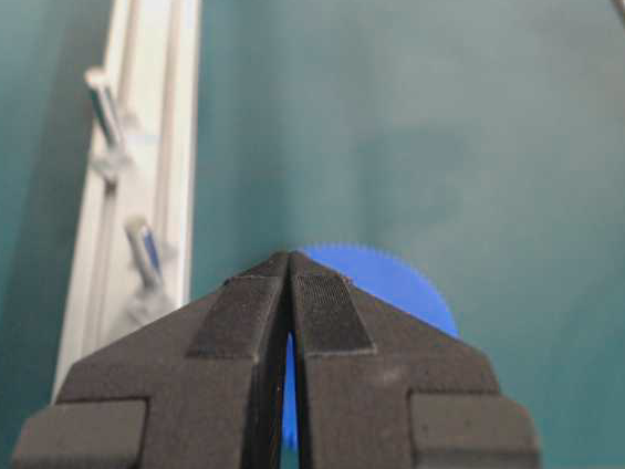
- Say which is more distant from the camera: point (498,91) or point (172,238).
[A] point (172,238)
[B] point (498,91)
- B
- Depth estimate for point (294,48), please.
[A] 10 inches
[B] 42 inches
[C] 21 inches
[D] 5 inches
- C
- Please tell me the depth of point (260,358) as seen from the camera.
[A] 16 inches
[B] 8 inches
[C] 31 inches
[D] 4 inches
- D
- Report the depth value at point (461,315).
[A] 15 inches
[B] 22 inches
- A
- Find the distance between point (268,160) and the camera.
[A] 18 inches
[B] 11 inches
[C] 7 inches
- A
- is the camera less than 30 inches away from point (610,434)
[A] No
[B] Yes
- B
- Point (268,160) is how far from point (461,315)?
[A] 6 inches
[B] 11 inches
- A
